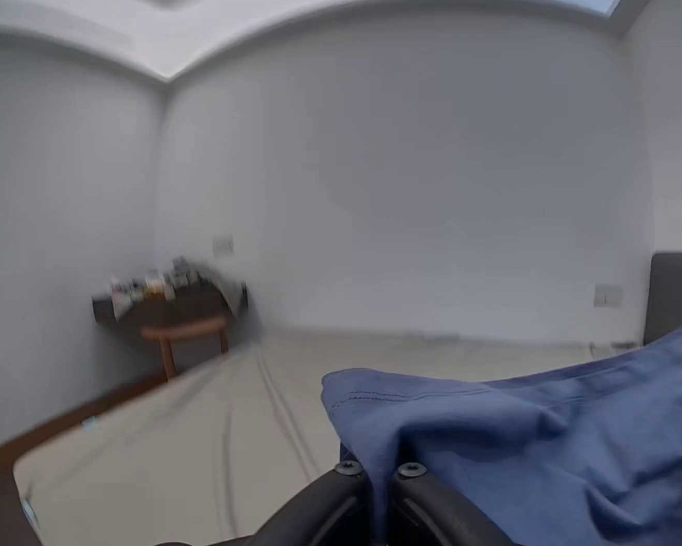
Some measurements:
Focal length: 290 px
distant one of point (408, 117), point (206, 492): point (408, 117)
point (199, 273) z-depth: 1.6 m
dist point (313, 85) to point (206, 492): 1.9 m
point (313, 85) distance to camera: 1.6 m
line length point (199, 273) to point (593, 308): 2.1 m
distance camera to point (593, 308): 1.1 m
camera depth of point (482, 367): 1.0 m
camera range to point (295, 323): 1.7 m
